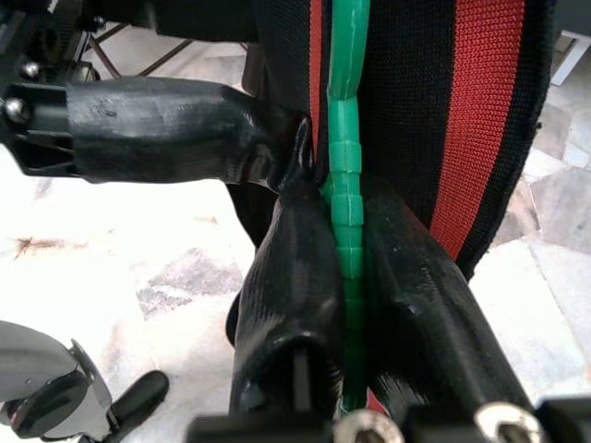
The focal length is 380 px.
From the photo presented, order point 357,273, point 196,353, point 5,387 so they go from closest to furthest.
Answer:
point 357,273
point 5,387
point 196,353

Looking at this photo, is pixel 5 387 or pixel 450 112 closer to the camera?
pixel 450 112

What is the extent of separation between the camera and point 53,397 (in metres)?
0.412

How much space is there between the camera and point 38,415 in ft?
1.330

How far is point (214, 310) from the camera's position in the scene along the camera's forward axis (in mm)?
843

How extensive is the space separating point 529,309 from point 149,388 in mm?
841

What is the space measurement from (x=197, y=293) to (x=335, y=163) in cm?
84.6

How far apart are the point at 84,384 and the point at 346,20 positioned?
0.523 m

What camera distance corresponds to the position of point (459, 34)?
73mm

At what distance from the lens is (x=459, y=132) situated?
0.082 meters

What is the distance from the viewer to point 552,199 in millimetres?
997

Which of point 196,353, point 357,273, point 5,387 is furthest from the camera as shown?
point 196,353

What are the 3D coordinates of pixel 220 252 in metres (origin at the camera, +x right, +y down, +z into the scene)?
(-0.188, 0.080, 0.916)

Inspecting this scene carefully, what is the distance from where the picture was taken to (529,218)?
97.0 cm

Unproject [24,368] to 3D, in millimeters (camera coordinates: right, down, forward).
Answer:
(-275, 150, 375)

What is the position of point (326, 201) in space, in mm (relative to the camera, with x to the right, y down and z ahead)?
(6, -3, 71)

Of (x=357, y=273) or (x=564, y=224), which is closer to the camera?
(x=357, y=273)

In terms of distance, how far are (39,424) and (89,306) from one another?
46.3 cm

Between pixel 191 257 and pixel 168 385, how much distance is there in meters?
0.293

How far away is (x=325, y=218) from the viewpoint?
0.068 m

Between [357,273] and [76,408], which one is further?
[76,408]

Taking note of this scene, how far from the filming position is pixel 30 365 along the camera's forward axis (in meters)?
0.381

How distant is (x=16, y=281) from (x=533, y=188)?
1.334 meters
